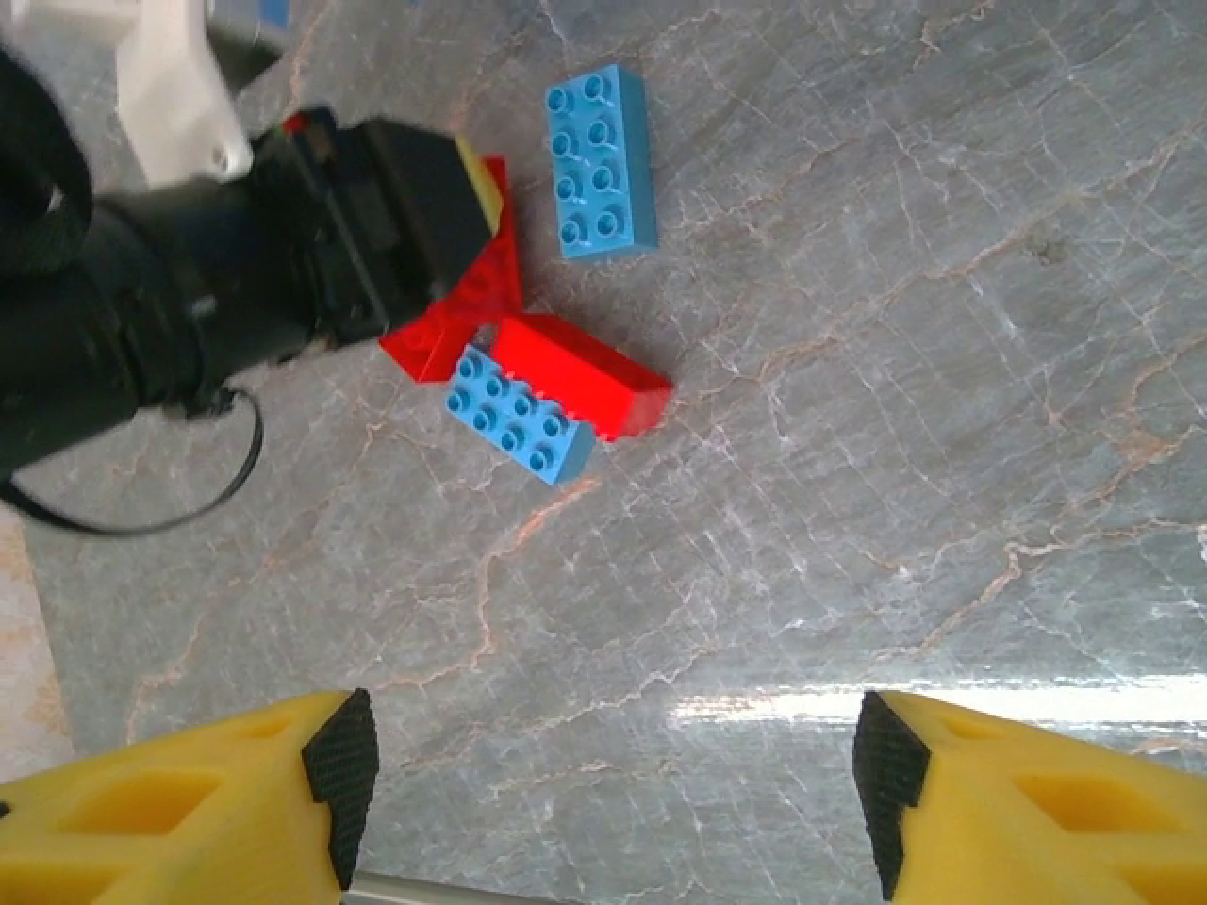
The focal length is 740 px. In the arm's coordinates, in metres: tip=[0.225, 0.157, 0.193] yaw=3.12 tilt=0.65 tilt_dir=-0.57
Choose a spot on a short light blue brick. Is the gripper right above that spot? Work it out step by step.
Short light blue brick: at (513, 411)
Spot straight below the gripper: (909, 492)
Error right in the image: about -0.148 m
Error up in the image: about 0.022 m
Image right, in the arm's axes = (cos(yaw), sin(yaw)) = (cos(3.12), sin(3.12)) = (-1.000, 0.022)
Image up, in the arm's axes = (-sin(yaw), cos(yaw)) = (-0.022, -1.000)
Move = error right * image right + error up * image up = -0.148 * (-1.000, 0.022) + 0.022 * (-0.022, -1.000) = (0.148, -0.025) m
Goal = tip + move = (0.225, 0.157) + (0.148, -0.025) = (0.373, 0.132) m
Length of the move = sqrt(0.148^2 + (-0.025)^2) = 0.150 m
Lined up (within 0.02 m)? 0.150 >= 0.02, so no
